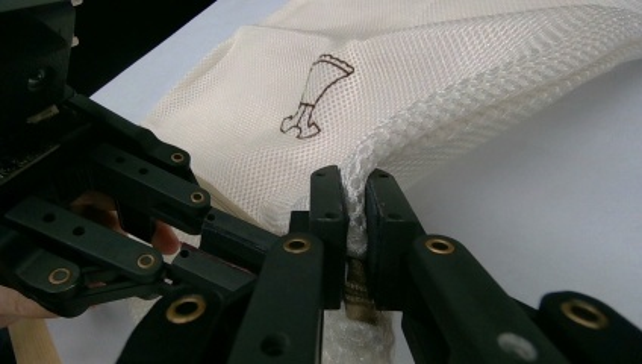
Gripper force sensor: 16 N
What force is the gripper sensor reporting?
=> The gripper force sensor reads 16 N.
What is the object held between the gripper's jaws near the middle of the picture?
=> White mesh fabric
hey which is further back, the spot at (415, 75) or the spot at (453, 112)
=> the spot at (415, 75)
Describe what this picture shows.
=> A black robotic gripper is pinching the edge of a white mesh fabric with a small dark outline on it, above a pale surface, while part of another black mechanism and some fingers are visible at the left.
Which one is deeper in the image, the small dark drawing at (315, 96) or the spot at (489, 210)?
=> the small dark drawing at (315, 96)
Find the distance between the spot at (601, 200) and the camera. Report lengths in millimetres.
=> ~163 millimeters
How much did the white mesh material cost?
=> The photo doesn't show its price, so I can't tell.
